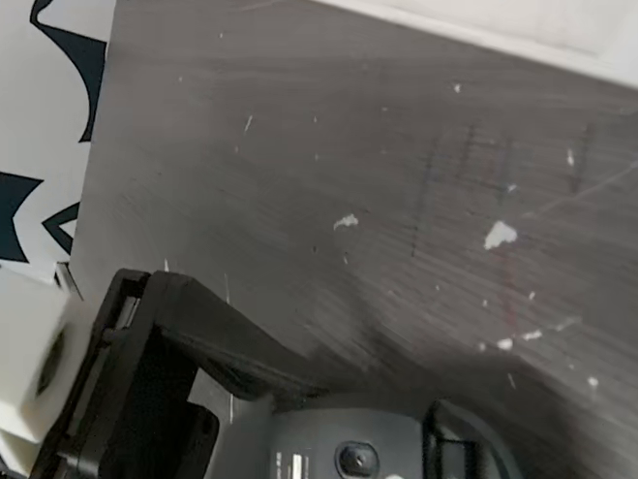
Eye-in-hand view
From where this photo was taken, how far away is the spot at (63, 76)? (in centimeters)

70.5

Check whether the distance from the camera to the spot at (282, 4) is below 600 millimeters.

Yes

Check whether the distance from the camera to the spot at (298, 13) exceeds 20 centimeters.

Yes

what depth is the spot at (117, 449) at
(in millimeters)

201

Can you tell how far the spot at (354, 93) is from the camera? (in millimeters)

265

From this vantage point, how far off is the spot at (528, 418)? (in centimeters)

17.9

